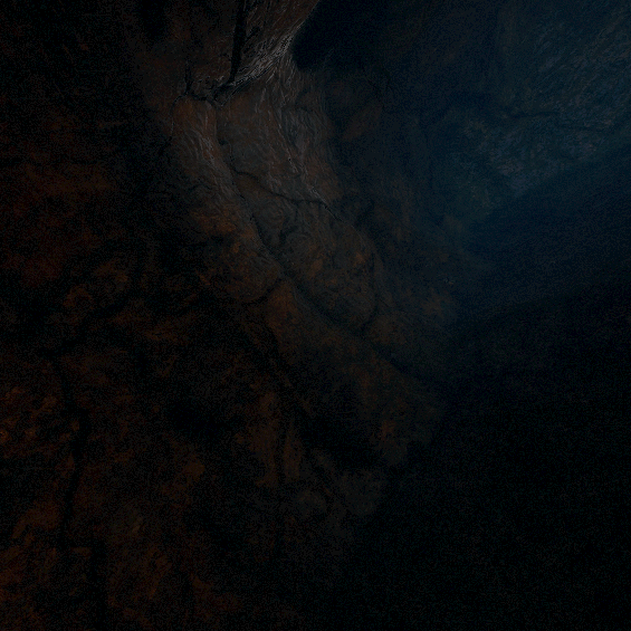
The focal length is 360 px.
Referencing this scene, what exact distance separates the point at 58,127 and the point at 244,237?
83.8 inches

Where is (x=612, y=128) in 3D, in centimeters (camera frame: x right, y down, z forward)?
(713, -449, 868)

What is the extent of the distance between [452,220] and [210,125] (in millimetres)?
7883

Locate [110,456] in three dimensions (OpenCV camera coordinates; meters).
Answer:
(-1.45, 0.99, 2.51)

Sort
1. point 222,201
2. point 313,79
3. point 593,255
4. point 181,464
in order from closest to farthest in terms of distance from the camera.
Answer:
point 181,464 → point 222,201 → point 593,255 → point 313,79

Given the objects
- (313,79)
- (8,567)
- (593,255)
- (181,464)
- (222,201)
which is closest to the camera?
(8,567)

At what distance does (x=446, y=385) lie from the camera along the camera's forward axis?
4.63 m

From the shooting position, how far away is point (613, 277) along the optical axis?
4196 millimetres

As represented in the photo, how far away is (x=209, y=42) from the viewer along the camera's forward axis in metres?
3.23

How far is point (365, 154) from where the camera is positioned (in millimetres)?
7449

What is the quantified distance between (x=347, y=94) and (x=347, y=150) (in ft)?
3.20

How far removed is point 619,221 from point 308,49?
5.42 meters

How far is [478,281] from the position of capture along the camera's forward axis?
268 inches

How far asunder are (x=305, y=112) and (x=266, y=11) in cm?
247

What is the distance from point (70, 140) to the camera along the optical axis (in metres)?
2.91

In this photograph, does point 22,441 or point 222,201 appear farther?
point 222,201

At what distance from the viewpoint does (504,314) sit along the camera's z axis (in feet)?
15.9

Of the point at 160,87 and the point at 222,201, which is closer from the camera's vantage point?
the point at 160,87

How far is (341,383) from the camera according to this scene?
4359 mm

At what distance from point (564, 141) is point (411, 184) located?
4.20 meters

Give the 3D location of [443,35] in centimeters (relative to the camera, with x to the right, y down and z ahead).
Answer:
(269, -589, 737)

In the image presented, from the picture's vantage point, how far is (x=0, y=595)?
2016 millimetres

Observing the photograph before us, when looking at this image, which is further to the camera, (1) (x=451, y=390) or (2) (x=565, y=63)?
(2) (x=565, y=63)
